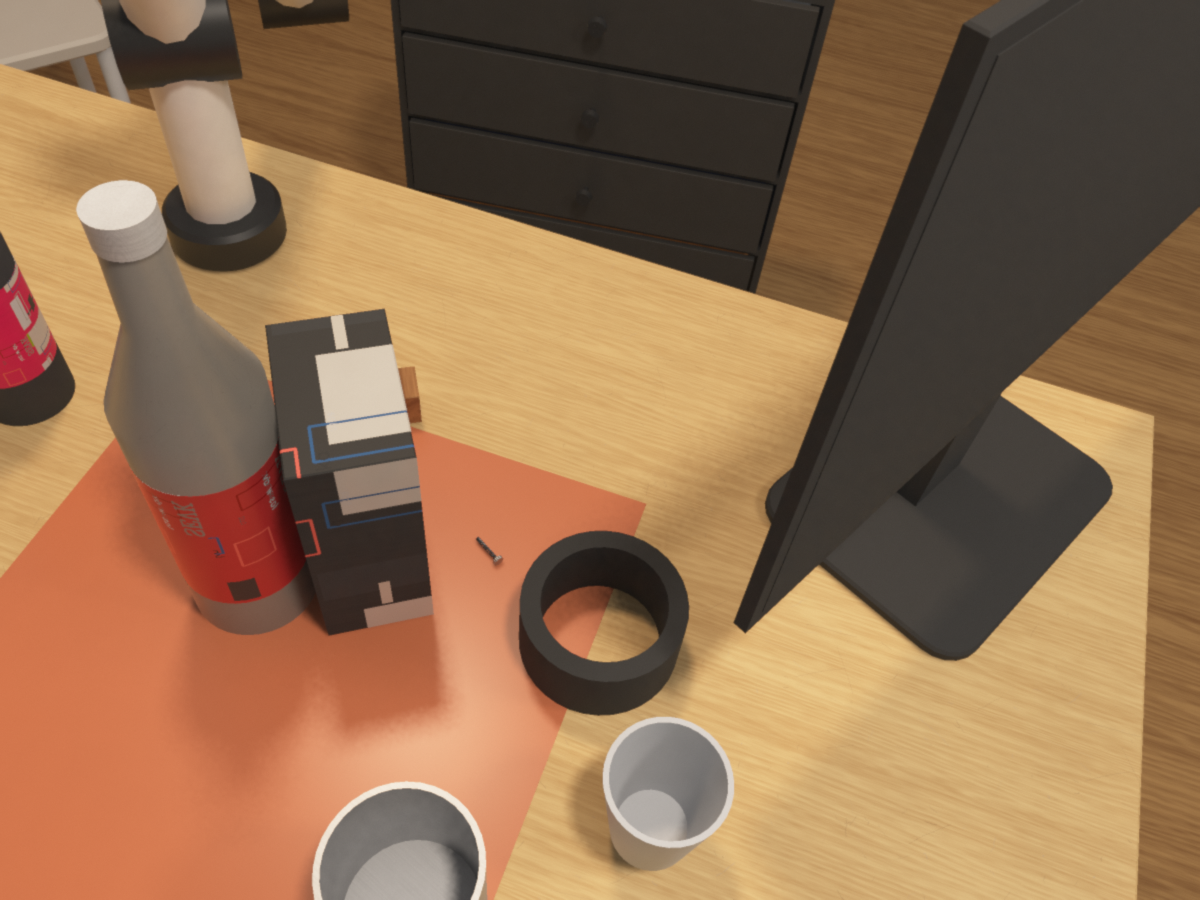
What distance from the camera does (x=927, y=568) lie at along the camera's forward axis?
68.6cm

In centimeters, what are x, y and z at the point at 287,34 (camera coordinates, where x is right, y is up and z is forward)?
(-76.0, 101.0, 251.8)

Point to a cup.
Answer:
[665, 791]

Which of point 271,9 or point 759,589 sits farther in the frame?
point 271,9

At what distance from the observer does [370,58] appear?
248.5cm

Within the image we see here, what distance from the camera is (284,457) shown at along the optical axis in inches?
20.06

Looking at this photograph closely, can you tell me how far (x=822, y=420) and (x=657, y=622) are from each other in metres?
0.303

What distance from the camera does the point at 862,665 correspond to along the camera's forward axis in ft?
2.136

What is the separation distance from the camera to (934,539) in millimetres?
701

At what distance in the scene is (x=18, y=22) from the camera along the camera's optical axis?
5.534 feet

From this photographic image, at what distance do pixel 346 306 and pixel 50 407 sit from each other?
218 mm

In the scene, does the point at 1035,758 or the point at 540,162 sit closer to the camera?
the point at 1035,758

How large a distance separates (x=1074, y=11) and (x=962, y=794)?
46.3cm

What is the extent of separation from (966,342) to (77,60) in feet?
7.045

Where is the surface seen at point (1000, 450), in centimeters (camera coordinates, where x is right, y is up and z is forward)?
(29.1, 0.0, 75.2)

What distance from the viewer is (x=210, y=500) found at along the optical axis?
1.696ft

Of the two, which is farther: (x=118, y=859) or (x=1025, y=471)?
(x=1025, y=471)

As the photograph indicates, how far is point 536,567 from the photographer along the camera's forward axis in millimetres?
620
